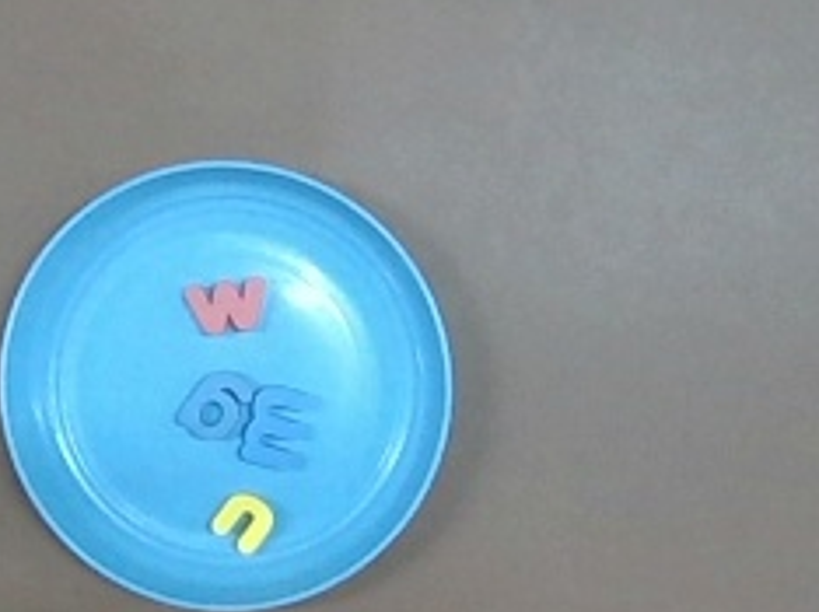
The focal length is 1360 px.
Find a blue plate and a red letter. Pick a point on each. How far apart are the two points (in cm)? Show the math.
Blue plate: pixel (225, 382), depth ≈ 61.3 cm
Red letter: pixel (225, 306), depth ≈ 61.0 cm
Offset in the image plane ≈ 3.5 cm
Depth offset = 61.3 − 61.0 = 0.3 cm
Distance = √(offset in the image plane² + depth offset²) = √(3.5² + 0.3²) = 3.5 cm
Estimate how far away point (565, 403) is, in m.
0.619
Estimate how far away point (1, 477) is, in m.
0.619
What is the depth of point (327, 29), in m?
0.601
